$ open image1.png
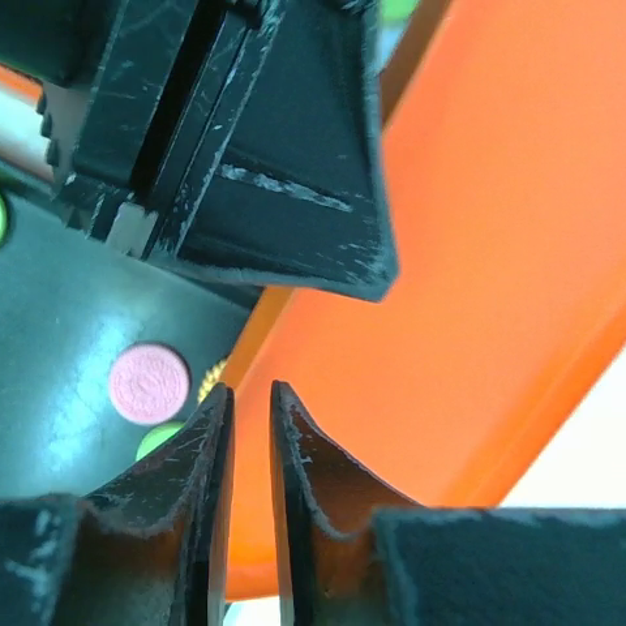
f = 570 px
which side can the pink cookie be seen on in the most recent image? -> Left
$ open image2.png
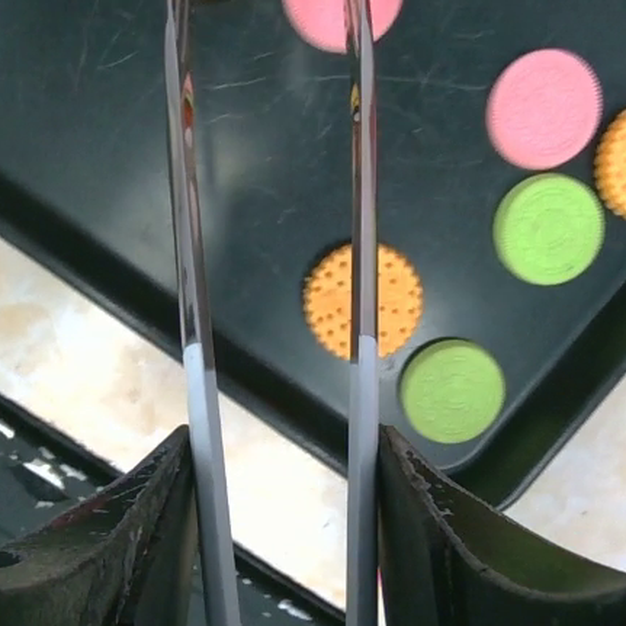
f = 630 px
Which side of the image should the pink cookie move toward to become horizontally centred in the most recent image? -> Left
